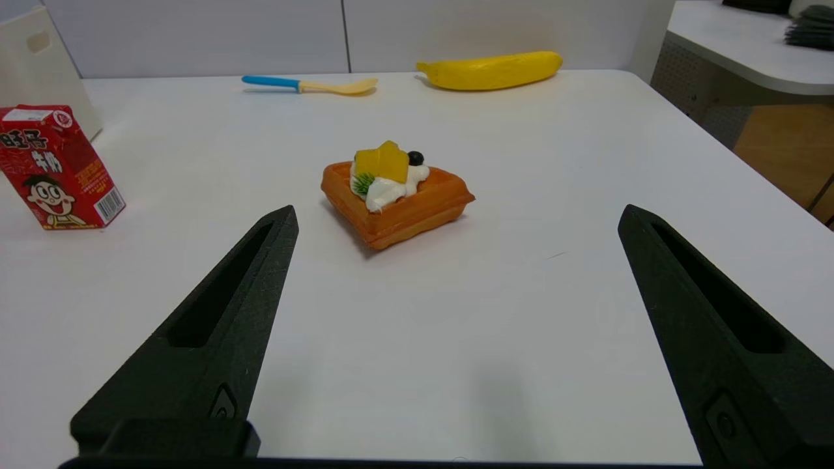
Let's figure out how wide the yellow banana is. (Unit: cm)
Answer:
3.8
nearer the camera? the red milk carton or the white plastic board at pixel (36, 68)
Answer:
red milk carton
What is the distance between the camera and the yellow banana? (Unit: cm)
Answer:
52.5
